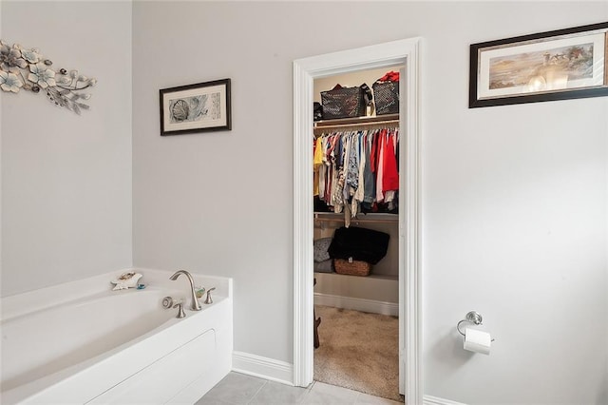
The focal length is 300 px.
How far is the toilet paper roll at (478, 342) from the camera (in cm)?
145.3
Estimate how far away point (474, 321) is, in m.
1.538
